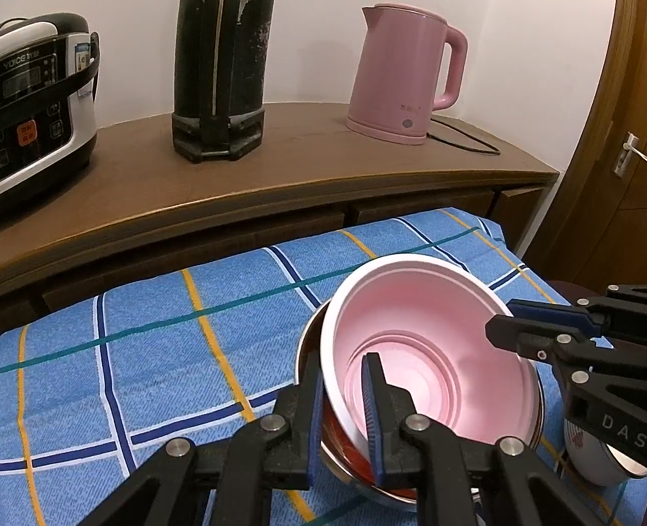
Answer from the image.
[request] which one is more distant point (538,174) or point (268,208)
[reply] I'd go with point (538,174).
[request] Distance of point (268,208) relative to point (429,164), in m?
[reply] It comes to 0.248 m.
[request] Find the depth of point (429,164). Use m.
[reply] Approximately 0.404 m.
[request] camera to point (403,355) distance pls
Use m.
[reply] Close to 0.178 m.
